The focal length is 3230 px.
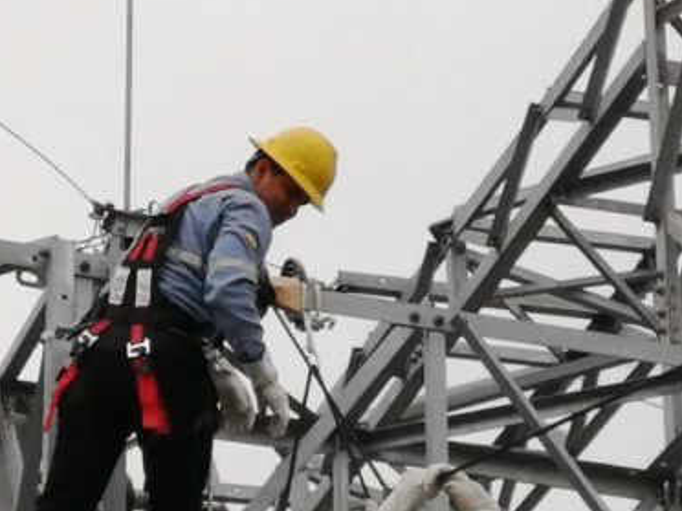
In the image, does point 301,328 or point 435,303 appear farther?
point 435,303

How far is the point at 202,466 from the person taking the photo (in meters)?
13.4

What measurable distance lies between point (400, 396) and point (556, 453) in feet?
4.11

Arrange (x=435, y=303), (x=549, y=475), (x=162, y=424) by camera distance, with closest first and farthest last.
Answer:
(x=162, y=424) → (x=549, y=475) → (x=435, y=303)

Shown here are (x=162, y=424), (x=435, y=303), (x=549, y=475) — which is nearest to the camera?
(x=162, y=424)

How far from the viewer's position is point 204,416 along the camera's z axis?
13.3 meters

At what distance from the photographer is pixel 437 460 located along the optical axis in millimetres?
14128

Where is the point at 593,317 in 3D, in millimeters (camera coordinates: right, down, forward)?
(1449, 358, 18538)

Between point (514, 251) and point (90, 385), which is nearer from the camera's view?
point (90, 385)

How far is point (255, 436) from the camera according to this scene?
14799mm

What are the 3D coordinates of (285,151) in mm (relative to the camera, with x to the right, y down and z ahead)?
(-235, -440, 13619)

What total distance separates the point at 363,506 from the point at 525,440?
3.24 meters

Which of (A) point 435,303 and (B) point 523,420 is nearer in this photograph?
(B) point 523,420

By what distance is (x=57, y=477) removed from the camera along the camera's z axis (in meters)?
13.1

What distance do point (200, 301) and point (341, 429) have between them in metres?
1.67

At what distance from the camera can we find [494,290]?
17.4 meters

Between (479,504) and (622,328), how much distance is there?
214 inches

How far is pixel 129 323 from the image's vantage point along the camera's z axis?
43.5 ft

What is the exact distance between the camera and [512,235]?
16.7 m

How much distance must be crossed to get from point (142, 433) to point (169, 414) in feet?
0.49

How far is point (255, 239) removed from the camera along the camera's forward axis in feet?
43.5

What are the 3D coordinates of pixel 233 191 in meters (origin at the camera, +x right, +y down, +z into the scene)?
(-0.44, -0.27, 13.39)

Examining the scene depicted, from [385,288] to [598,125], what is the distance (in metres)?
2.27
